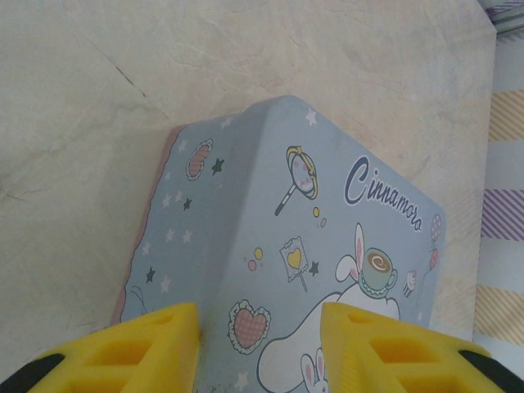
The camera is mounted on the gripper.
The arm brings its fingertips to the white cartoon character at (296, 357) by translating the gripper 0.6 in right, 1.5 in down and 0.7 in forward.
